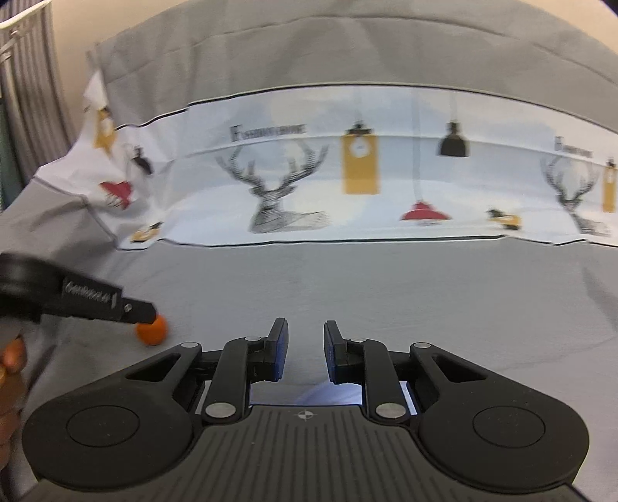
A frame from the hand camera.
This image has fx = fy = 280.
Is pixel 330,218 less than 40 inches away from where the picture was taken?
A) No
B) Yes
B)
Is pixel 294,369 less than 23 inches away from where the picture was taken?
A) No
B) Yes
B)
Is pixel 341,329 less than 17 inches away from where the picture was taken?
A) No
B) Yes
B)
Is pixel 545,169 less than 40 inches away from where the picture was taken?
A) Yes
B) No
A)
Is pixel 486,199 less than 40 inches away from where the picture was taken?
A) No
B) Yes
B)
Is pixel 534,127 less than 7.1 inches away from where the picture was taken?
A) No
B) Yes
A)
